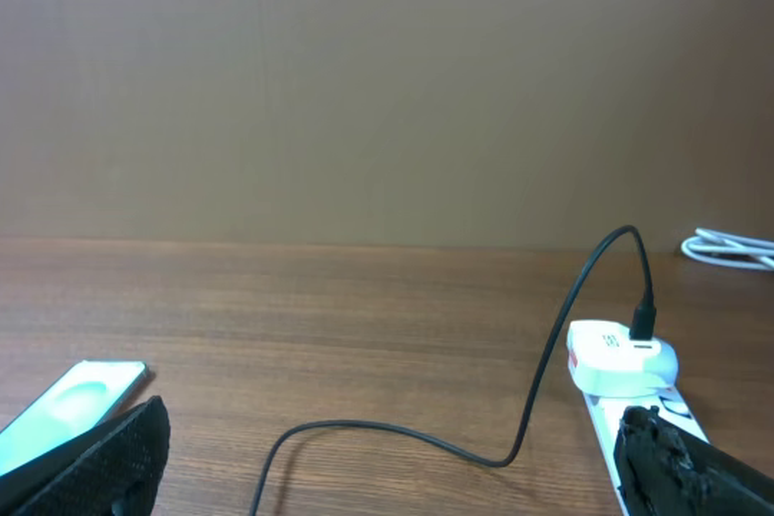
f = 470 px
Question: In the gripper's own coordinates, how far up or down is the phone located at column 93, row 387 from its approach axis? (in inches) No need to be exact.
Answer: Down by 7 in.

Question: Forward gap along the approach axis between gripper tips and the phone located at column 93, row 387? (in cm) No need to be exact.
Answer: Approximately 22 cm.

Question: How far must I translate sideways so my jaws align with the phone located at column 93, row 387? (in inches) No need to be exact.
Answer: Left by 10 in.

